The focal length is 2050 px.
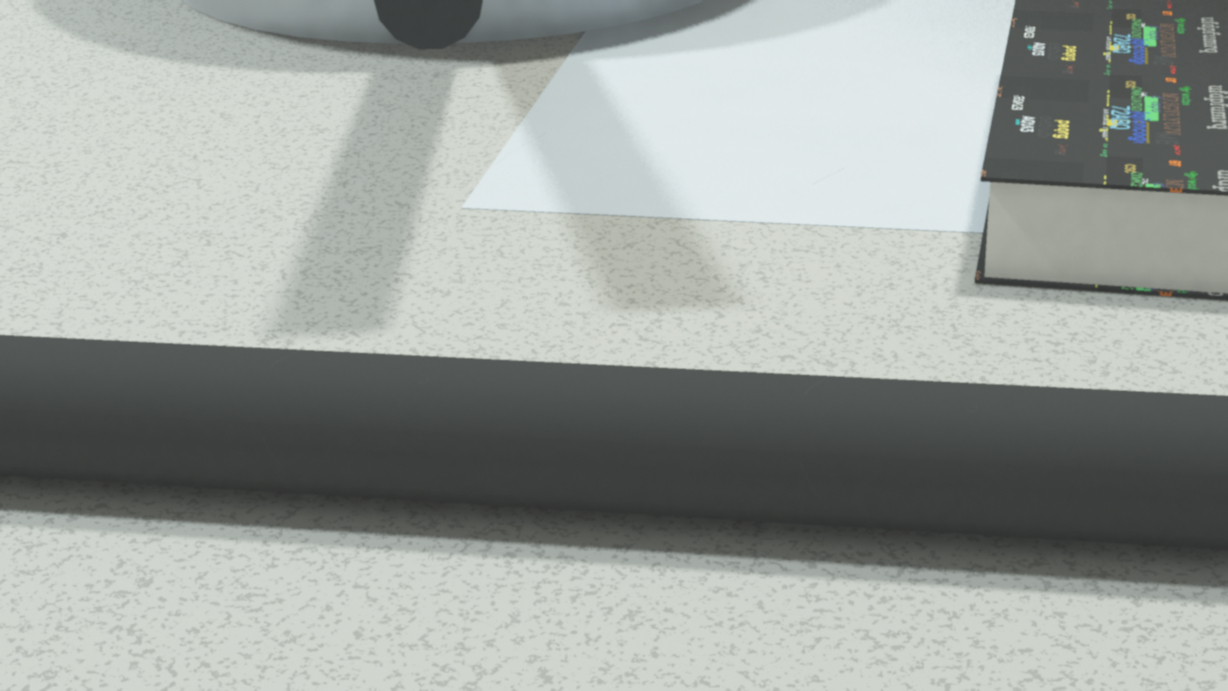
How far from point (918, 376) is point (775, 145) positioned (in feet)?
0.446

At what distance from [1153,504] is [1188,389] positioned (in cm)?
7.3

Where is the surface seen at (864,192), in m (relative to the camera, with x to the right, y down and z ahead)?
(0.059, -0.036, 0.483)

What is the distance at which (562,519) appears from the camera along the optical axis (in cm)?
34.5

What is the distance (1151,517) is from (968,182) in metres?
0.180

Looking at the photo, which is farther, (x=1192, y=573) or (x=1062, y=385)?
(x=1062, y=385)

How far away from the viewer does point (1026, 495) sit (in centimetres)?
32.1

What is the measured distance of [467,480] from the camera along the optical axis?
1.105ft

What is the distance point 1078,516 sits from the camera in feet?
1.056

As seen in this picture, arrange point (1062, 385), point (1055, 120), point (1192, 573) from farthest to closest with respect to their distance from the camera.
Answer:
point (1055, 120) → point (1062, 385) → point (1192, 573)

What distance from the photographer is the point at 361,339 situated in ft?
1.355

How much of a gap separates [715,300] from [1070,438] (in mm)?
121

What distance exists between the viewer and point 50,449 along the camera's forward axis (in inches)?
13.65

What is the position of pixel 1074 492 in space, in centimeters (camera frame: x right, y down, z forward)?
(7.2, 2.3, 32.0)

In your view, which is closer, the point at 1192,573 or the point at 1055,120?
the point at 1192,573

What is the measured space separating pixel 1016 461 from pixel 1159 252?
0.389ft

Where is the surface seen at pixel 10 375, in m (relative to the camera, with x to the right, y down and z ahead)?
(-0.102, 0.005, 0.347)

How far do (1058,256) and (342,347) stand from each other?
149 millimetres

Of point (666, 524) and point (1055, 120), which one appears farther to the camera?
point (1055, 120)

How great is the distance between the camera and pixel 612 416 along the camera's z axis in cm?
33.1

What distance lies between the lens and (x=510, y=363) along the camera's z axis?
1.120 feet

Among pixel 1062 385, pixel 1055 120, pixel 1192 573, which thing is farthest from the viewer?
pixel 1055 120

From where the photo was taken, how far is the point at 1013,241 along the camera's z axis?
1.403 ft
